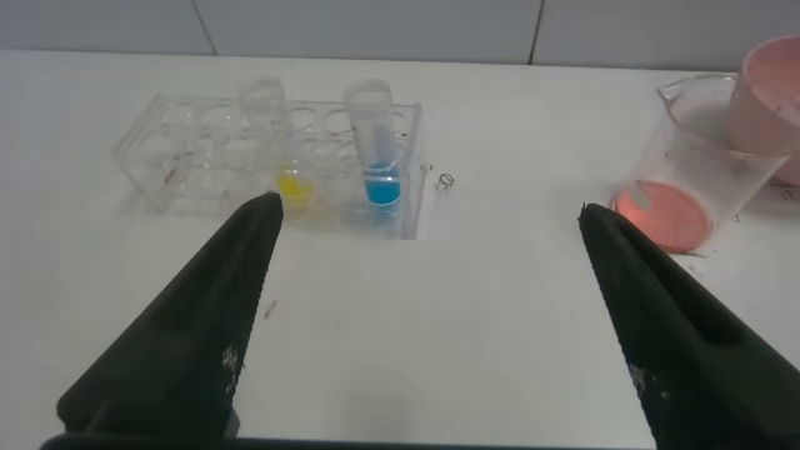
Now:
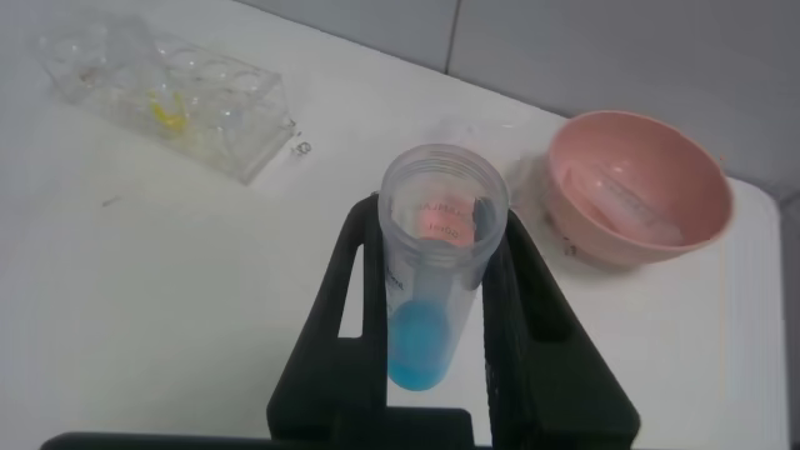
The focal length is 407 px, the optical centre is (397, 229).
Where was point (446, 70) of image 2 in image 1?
[530, 62]
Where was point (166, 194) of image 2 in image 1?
[331, 277]
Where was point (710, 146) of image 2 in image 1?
out of view
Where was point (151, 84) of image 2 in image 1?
[259, 161]
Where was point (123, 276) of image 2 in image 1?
[342, 390]
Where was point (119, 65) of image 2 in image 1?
[196, 155]
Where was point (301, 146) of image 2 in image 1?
[442, 179]
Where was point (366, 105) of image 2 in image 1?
[478, 119]
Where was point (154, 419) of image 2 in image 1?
out of view
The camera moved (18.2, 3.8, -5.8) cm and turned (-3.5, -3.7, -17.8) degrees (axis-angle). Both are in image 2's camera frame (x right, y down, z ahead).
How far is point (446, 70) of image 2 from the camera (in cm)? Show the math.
In image 1: (530, 62)
Lens distortion: small
Corrected for the turn = (530, 62) rotated by (3.5, 3.7, 17.8) degrees = (615, 83)
Parallax in x = 615 - 446 = 169 px
Pixels from centre = 615 - 397 = 218 px
Depth = (focal length * move right - pixels from centre * move ahead) / parallax = (407 * 18.2 - 218 * (-5.8)) / 169 = (7407.4 - (-1264.4)) / 169 = 8671.8 / 169 = 51.3 cm
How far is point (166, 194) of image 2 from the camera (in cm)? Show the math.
In image 1: (331, 277)
Lens distortion: small
Corrected for the turn = (331, 277) rotated by (3.5, 3.7, 17.8) degrees = (350, 234)
Parallax in x = 350 - 166 = 184 px
Pixels from centre = 350 - 397 = -47 px
Depth = (focal length * move right - pixels from centre * move ahead) / parallax = (407 * 18.2 - (-47) * (-5.8)) / 184 = (7407.4 - 272.6) / 184 = 7134.8 / 184 = 38.8 cm
